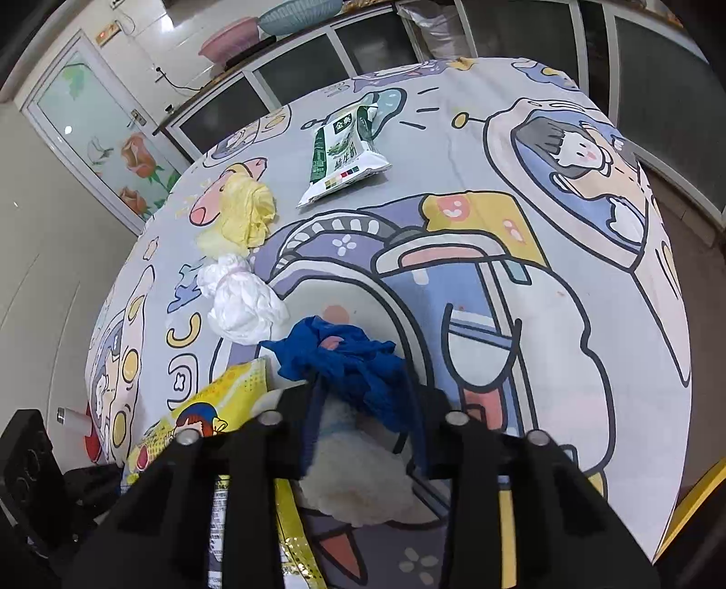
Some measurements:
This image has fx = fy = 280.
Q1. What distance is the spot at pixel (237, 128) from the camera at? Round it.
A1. 44 in

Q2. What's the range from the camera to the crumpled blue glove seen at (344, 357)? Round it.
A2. 5 in

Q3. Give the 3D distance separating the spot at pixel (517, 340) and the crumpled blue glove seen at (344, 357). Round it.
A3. 3 in

